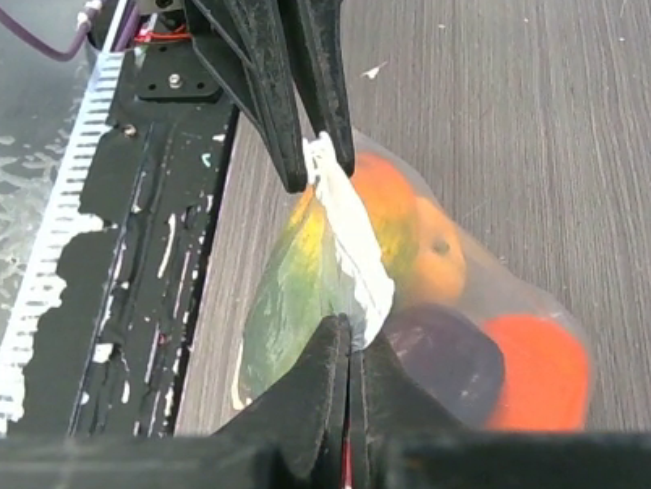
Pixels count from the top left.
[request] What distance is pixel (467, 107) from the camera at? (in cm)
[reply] 46.2 cm from the camera.
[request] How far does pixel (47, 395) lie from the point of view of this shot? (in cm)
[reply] 41.0 cm, roughly.
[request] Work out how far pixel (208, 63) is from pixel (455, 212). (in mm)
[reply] I'd say 236 mm.
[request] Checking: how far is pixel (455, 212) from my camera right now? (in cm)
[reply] Pixel (455, 212) sits about 42.4 cm away.
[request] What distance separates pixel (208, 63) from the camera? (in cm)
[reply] Approximately 23.2 cm.
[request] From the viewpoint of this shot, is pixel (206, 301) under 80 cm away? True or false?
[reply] true
